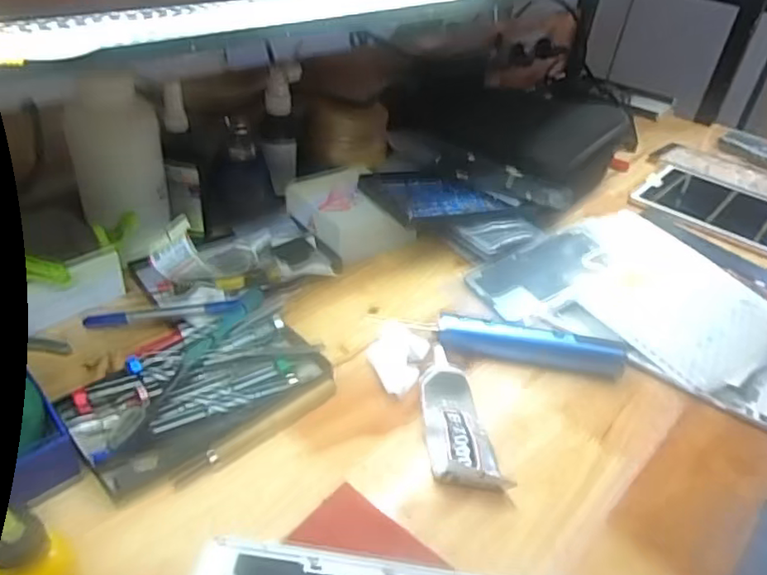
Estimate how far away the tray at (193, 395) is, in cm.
43.2
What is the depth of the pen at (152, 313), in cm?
48.4
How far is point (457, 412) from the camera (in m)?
0.415
